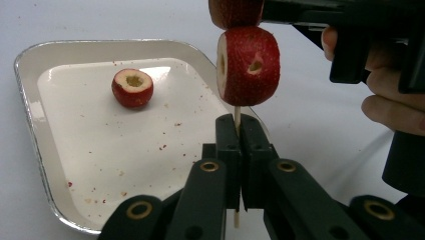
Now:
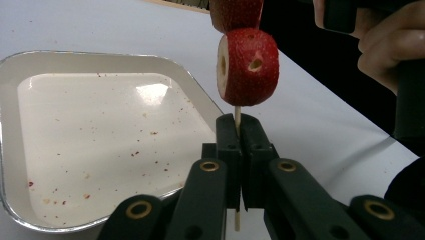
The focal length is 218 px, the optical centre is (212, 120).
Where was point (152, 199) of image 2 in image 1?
on the gripper
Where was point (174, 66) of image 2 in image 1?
[190, 50]
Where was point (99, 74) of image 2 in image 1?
[115, 62]
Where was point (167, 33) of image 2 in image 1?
[176, 10]
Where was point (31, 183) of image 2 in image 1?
[70, 183]
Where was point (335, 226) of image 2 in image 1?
on the gripper
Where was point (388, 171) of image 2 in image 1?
hidden
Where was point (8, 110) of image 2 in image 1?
[35, 109]
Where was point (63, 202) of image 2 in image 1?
[103, 201]
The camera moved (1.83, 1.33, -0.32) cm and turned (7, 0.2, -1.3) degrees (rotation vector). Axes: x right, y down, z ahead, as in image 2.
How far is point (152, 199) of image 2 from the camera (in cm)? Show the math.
Same point in image 1: it moves with the camera, so can't triangulate
Depth by eye ≈ 6.0 cm
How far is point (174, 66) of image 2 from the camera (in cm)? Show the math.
Same point in image 1: (190, 50)
Lens distortion: small
With the camera's turn undone = (190, 50) rotated by (-7, -0.2, 1.3) degrees = (191, 78)
Parallax in x = 191 - 174 = 17 px
Pixels from centre = 191 - 212 = -21 px
Depth = (focal length * move right - pixels from centre * move ahead) / parallax = (218 * 1.83 - (-21) * (-0.32)) / 17 = (398.94 - 6.72) / 17 = 392.22 / 17 = 23.1 cm
